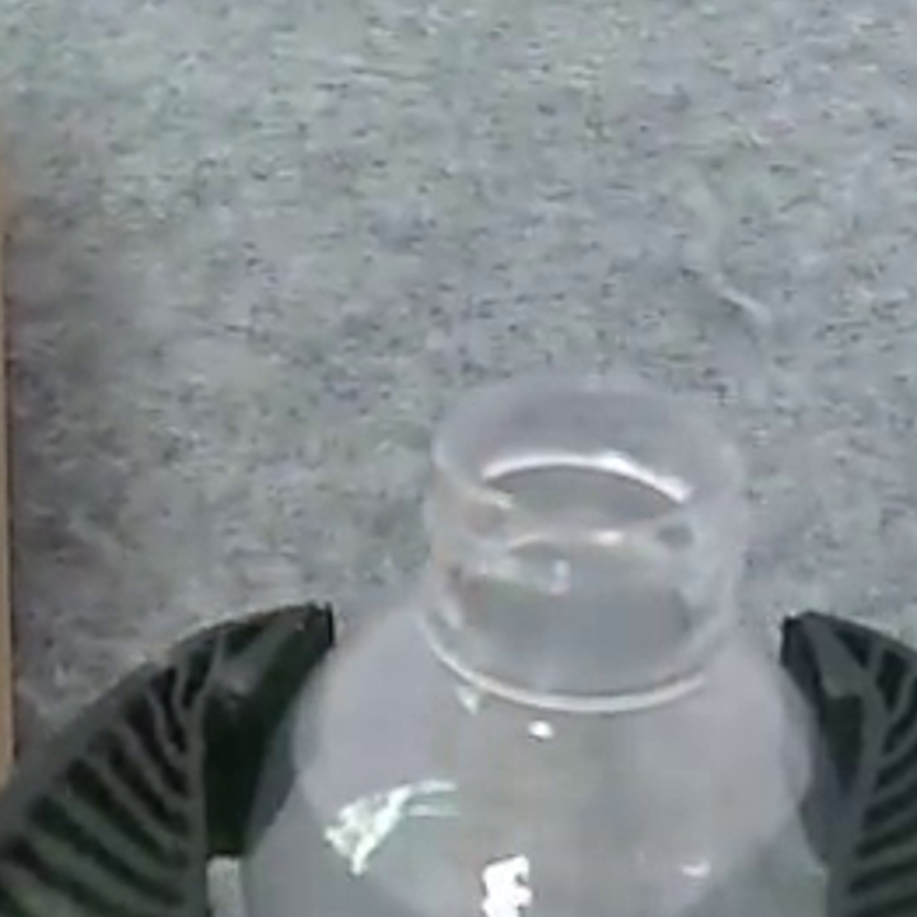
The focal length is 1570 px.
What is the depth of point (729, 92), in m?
0.388
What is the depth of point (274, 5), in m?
0.401
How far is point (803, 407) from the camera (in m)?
0.319
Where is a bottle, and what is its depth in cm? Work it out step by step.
Pixel: (530, 880)
Endpoints: (267, 771), (813, 771)
Size in pixels = 813 − 267 = 546 px
Physical size ≈ 3.8 cm
Depth = focal length × physical size ÷ size in pixels = 1570 × 3.8 ÷ 546 = 10.9 cm
